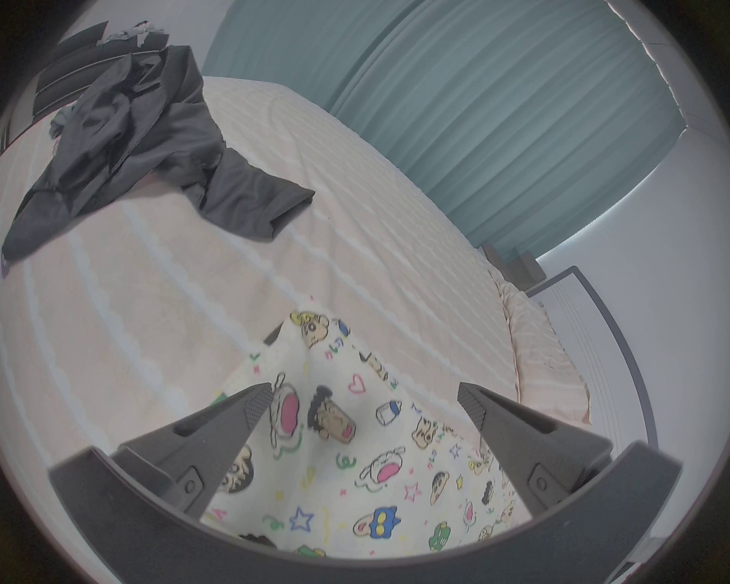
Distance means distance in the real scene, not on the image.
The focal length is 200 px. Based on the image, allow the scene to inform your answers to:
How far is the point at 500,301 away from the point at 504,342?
0.26 m

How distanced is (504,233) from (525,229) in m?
0.16

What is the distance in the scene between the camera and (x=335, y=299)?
0.25m

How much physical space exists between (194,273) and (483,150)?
1.44 metres

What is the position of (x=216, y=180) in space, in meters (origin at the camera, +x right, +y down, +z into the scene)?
(-0.203, -0.154, 0.208)

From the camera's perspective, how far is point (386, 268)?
356 millimetres

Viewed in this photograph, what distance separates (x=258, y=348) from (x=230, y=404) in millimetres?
121

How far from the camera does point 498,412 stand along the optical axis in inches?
2.22

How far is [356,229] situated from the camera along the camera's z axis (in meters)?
0.36

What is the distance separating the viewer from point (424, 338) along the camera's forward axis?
0.32m

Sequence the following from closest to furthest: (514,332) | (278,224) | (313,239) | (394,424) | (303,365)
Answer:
(303,365), (394,424), (278,224), (313,239), (514,332)

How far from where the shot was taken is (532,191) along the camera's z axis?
37.42 inches

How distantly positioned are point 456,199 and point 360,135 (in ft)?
2.49

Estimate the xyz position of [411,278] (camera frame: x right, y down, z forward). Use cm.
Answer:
(9.6, -2.6, 39.4)

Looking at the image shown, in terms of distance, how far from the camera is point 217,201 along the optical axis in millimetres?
201

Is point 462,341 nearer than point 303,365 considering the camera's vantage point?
No

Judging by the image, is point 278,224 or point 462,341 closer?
point 278,224

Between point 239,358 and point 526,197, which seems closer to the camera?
point 239,358

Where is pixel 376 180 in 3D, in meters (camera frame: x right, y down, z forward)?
(0.040, -0.365, 0.594)

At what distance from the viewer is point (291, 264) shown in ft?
0.78

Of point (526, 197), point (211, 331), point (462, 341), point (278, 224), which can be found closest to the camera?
point (211, 331)

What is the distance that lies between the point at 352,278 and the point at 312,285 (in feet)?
0.22

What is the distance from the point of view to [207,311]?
0.503ft
